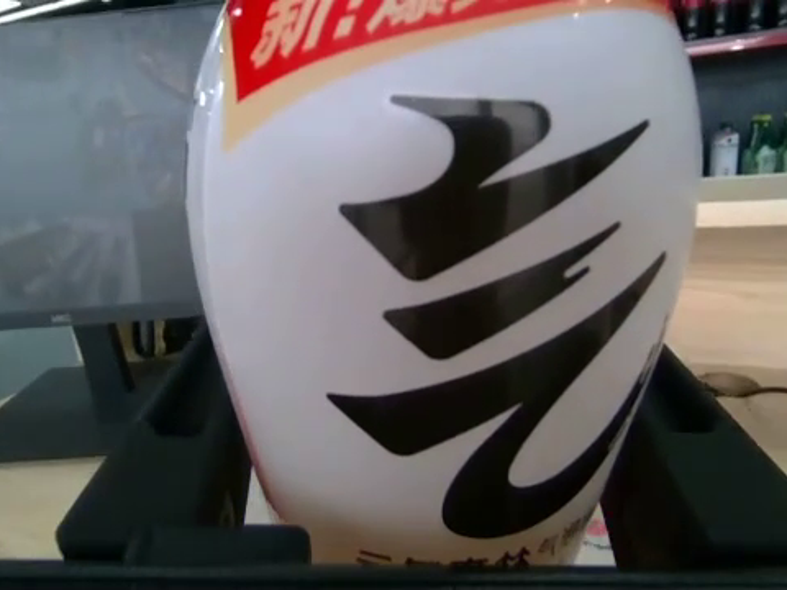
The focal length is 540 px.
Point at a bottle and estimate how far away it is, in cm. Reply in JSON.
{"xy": [440, 269], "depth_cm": 5.8}
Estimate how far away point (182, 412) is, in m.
0.086
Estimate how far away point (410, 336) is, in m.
0.062
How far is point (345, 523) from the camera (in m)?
0.078
